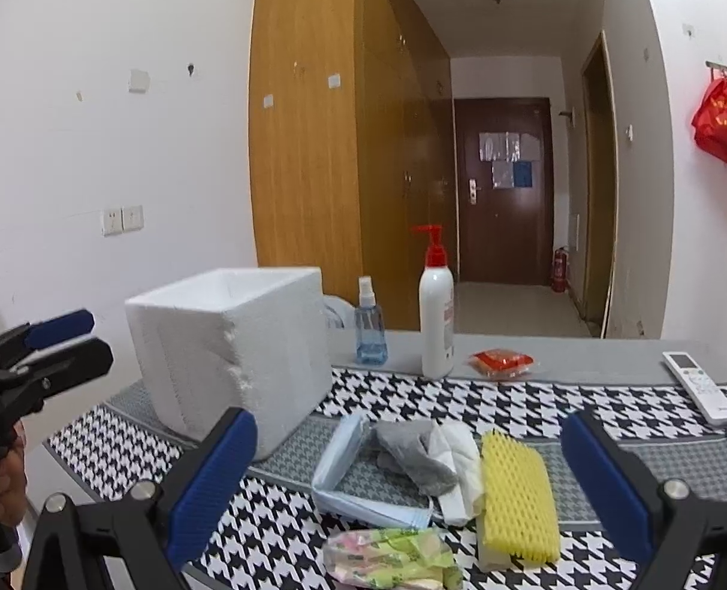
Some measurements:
Work out which of point (425, 279) and point (497, 274) is closer to the camera.
1) point (497, 274)
2) point (425, 279)
2) point (425, 279)

Work out which of point (229, 32) and point (455, 275) is closer to the camera.
1) point (455, 275)
2) point (229, 32)
2) point (229, 32)

Work out which of point (501, 148) and point (663, 199) is closer to the camera.
1) point (663, 199)
2) point (501, 148)
1) point (663, 199)

In this picture, how far from the camera is point (256, 192)?
1) 327 centimetres
2) 618 centimetres
3) 92 centimetres
4) 174 centimetres
4) 174 centimetres

Between point (229, 32) and point (455, 275), what's the distance?
1) 517 centimetres
2) 315 centimetres
2) 315 centimetres

How much is the distance from point (256, 192) to point (501, 148)?
1) 565 centimetres
2) 278 centimetres
2) 278 centimetres

